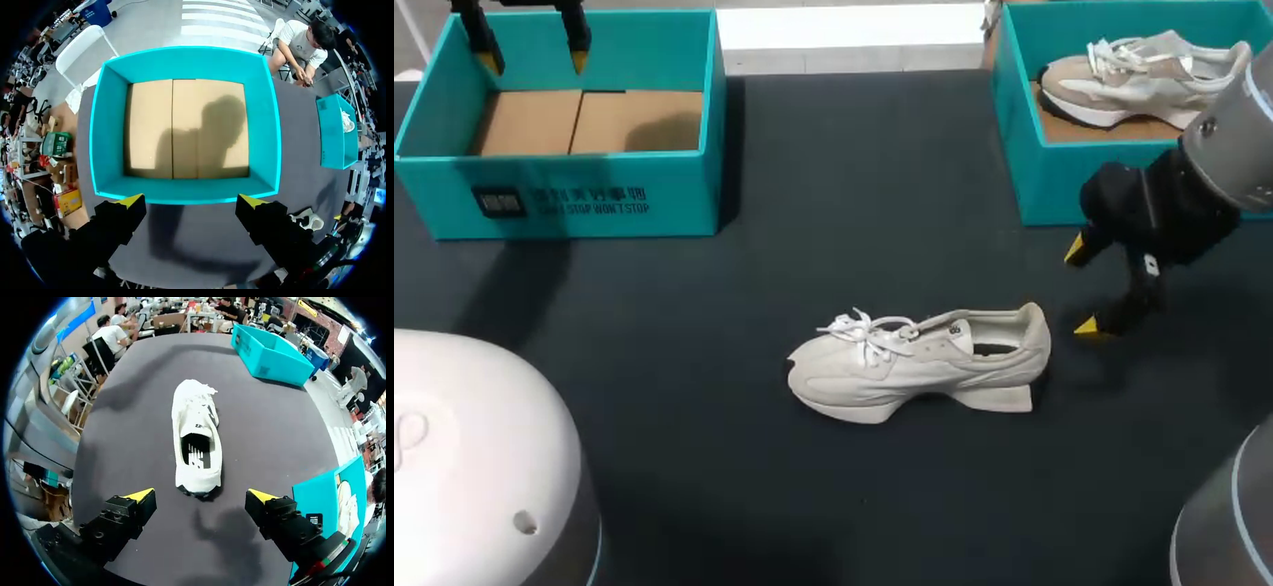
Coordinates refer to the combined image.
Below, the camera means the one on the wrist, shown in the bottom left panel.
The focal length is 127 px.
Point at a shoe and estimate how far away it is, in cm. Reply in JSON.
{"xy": [195, 437], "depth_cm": 25.7}
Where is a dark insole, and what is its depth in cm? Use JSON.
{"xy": [195, 450], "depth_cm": 24.8}
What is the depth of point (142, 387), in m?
0.375
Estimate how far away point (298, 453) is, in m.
0.295
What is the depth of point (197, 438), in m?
0.256
